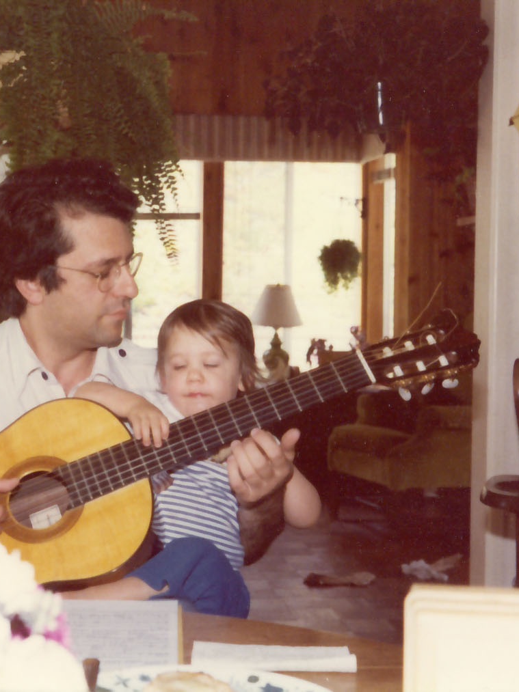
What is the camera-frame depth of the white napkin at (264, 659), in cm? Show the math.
Edge pixels: (191, 655), (356, 661)
Real size across the line of sight ~ 16.7 cm
Size in the image = sqrt((356 - 191)**2 + (661 - 655)**2) = 165 px
Focal length ~ 900 px
Depth = focal length * real size / size in the image = 900 * 16.7 / 165 = 91.1 cm
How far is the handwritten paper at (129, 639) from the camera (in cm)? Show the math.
Edge pixels: (68, 634), (182, 635)
Real size across the line of sight ~ 12.1 cm
Size in the image = sqrt((182 - 68)**2 + (635 - 634)**2) = 114 px
Depth = focal length * real size / size in the image = 900 * 12.1 / 114 = 95.5 cm
